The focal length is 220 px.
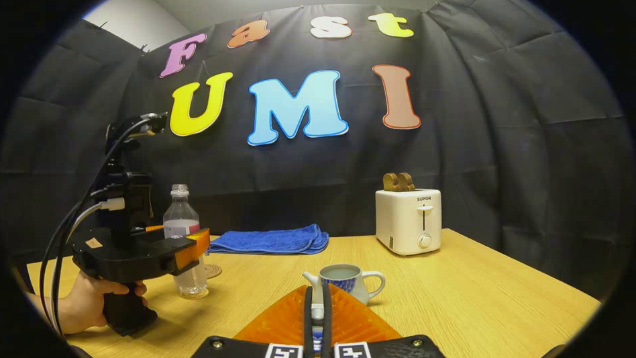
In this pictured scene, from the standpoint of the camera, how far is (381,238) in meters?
0.56

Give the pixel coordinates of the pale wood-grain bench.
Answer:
(488,296)

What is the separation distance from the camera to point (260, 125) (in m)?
0.72

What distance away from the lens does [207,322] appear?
206 millimetres

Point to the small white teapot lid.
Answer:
(317, 312)

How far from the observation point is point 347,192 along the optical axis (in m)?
0.69

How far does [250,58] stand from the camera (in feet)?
2.54

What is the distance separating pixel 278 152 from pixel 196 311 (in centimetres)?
58.6

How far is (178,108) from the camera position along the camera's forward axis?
2.464 feet

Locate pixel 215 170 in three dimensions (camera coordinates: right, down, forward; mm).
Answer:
(-376, -41, 724)

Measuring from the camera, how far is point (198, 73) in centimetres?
78.1

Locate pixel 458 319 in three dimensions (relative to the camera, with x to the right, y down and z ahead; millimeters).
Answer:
(180, 195, 170)

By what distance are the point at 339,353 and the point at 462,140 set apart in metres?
0.82

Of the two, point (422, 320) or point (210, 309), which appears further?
point (210, 309)

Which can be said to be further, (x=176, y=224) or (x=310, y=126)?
(x=310, y=126)

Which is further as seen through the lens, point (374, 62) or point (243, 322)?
point (374, 62)

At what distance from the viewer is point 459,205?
635 mm

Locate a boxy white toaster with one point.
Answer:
(408, 221)

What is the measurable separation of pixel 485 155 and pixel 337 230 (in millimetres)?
603

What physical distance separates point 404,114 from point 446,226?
18.73 inches
